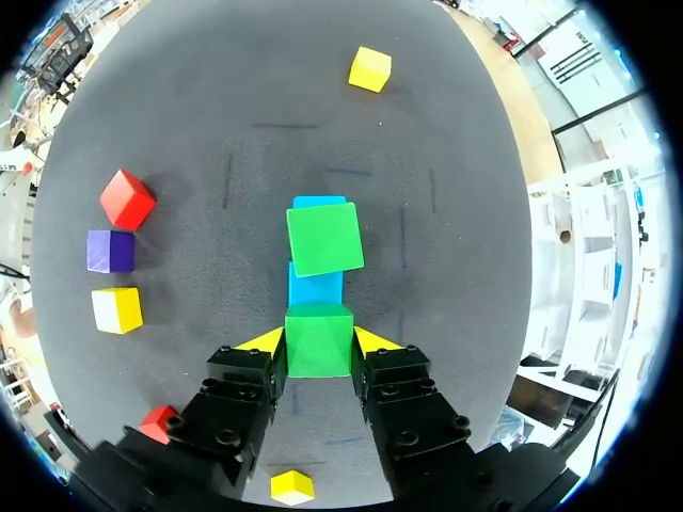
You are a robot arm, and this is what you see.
Query: does the camera sit more than 2 inches from the green cube located at <318, 334>
Yes or no?
Result: yes
Query: What distance is there between pixel <507, 153> and the green cube located at <318, 334>?
Result: The distance is about 11.9 inches.
Query: Which is the far one, pixel <501, 297> or pixel <296, 243>?
Result: Pixel <501, 297> lies farther out.
